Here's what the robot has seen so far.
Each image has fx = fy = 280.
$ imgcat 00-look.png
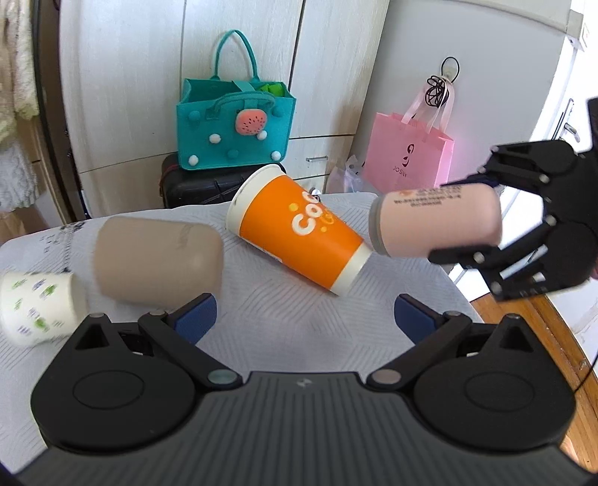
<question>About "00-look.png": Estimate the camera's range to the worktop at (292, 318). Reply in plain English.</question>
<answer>Depth: 0.251m.</answer>
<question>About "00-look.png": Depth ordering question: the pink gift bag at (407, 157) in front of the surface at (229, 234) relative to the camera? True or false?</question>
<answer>False</answer>
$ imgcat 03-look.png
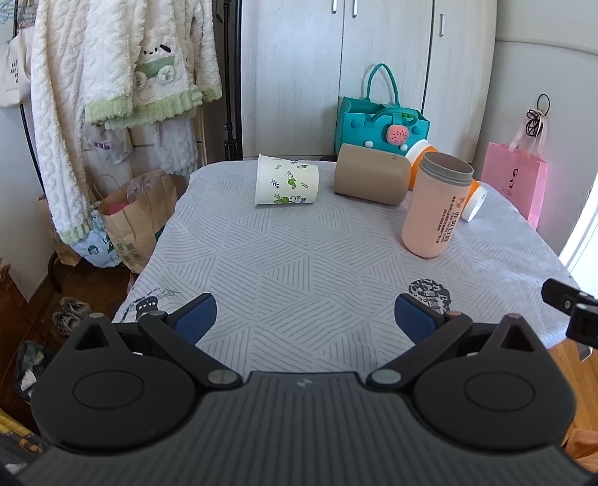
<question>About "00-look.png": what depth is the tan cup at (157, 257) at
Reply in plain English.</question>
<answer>It's about 0.191m away.</answer>
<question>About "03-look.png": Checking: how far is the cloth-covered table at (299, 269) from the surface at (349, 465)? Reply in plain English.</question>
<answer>About 0.253m, straight-line.</answer>
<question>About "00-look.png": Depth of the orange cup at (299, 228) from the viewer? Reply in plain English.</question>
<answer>The camera is 0.256m from the orange cup at (299, 228).</answer>
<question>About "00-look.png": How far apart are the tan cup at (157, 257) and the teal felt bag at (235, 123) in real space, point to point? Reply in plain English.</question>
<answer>Estimated: 0.497m.</answer>
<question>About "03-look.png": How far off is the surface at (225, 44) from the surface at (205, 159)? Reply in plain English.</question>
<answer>Around 0.497m.</answer>
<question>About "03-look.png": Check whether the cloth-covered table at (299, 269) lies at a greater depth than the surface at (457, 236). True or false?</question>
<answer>False</answer>
